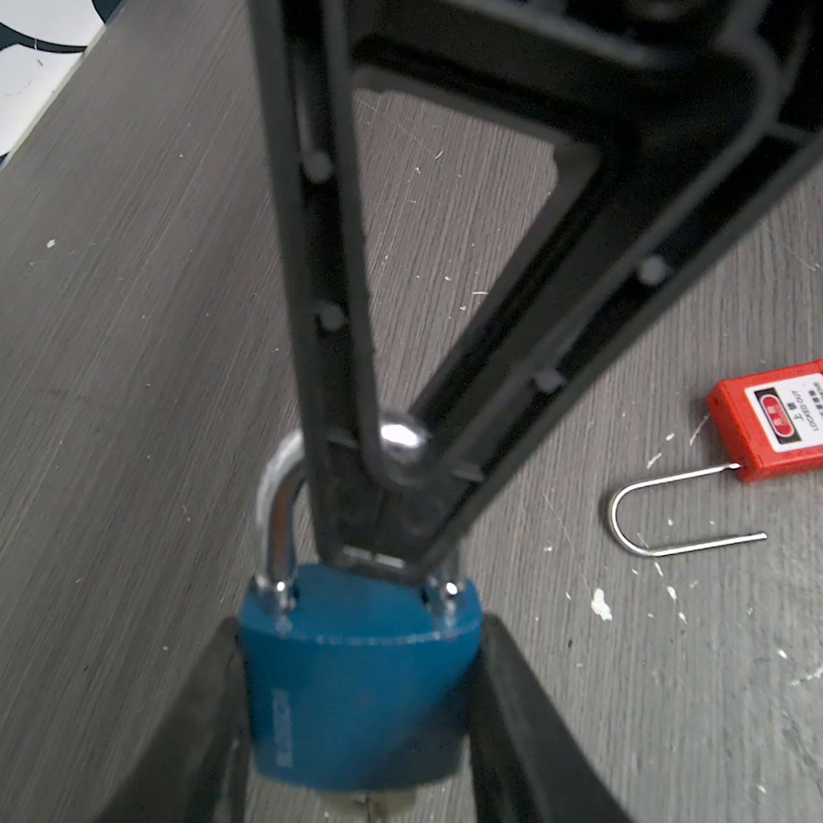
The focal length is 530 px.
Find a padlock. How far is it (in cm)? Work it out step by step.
Location: (360, 652)
Edge pixels: (244, 601), (480, 636)
Size in pixels = √((480 - 244)² + (636 - 601)²) = 239 px
Actual size ≈ 3.8 cm
Distance = focal length × actual size / size in pixels = 530 × 3.8 / 239 = 8.4 cm
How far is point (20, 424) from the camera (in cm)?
33.5
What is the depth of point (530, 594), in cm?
22.9
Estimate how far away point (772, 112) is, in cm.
4.8
